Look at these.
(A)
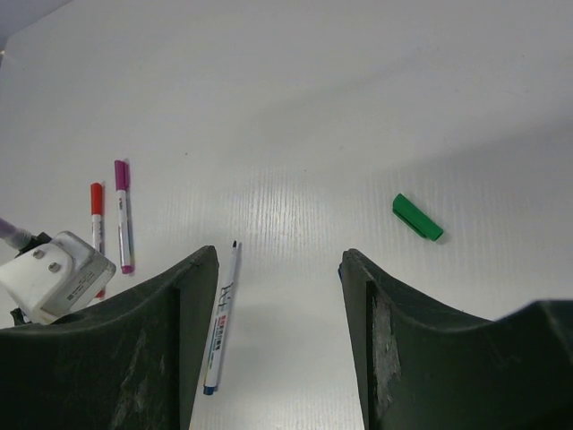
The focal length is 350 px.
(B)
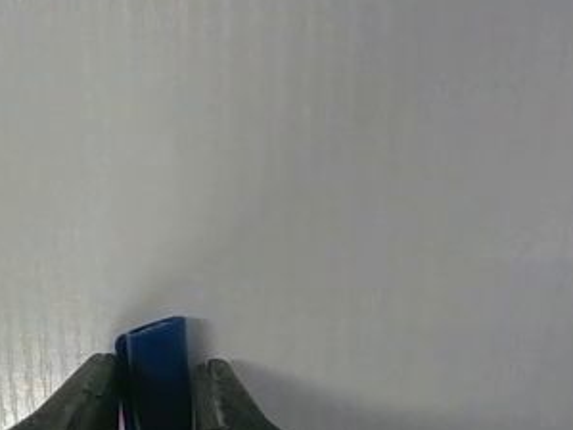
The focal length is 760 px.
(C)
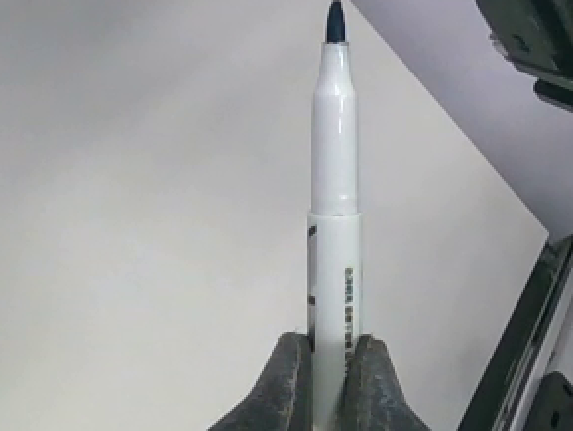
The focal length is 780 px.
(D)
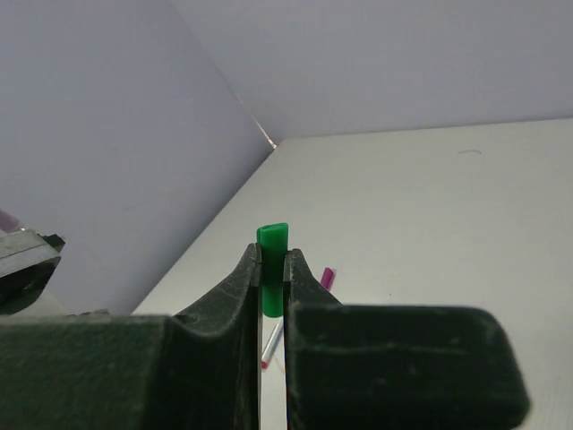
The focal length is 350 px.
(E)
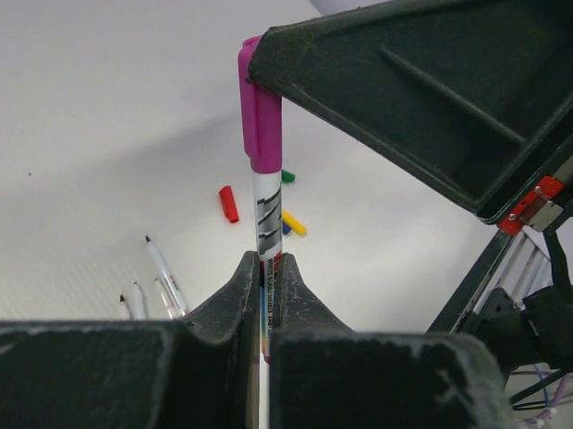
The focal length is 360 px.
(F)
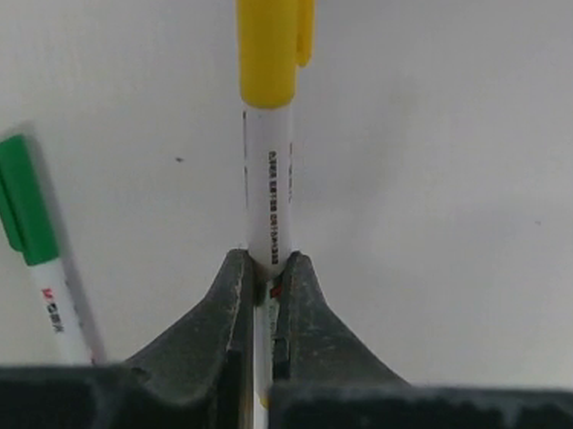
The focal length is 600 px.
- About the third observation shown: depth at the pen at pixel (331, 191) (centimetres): 13.3
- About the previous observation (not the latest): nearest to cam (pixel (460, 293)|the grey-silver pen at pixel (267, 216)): grey-silver pen at pixel (267, 216)
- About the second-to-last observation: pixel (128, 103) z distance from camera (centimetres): 40.0
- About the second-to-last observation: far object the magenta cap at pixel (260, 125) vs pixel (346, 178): pixel (346, 178)
